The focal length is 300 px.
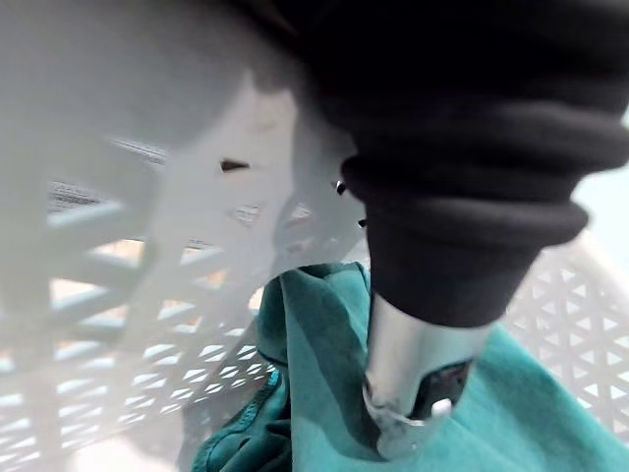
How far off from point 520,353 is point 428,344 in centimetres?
8.3

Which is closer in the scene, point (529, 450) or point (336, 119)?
point (336, 119)

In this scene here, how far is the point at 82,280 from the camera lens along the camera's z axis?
0.221 feet

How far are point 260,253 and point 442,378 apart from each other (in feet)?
0.19

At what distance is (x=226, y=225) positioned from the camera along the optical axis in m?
0.07

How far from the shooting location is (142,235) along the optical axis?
6.6cm

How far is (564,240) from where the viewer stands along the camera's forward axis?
5.6 cm

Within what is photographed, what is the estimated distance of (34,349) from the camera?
7.8 centimetres

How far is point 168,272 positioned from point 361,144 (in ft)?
0.19

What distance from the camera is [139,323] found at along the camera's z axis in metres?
0.09

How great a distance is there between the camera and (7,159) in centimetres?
4.4

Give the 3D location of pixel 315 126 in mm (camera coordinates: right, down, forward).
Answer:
(-1, -25, 62)

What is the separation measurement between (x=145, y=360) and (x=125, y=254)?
65mm

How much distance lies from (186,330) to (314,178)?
7.5 cm

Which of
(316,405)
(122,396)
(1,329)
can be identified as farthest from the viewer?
(122,396)

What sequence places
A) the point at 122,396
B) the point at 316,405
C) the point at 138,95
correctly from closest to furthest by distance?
the point at 138,95, the point at 316,405, the point at 122,396

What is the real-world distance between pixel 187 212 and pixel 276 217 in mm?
22

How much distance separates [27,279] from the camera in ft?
0.20

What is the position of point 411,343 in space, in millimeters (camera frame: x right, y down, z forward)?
(21, 23, 68)

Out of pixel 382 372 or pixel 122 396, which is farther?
pixel 122 396

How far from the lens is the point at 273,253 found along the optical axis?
0.09 m

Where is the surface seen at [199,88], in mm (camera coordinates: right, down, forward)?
(-19, -25, 48)

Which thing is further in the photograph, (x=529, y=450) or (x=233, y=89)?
(x=529, y=450)
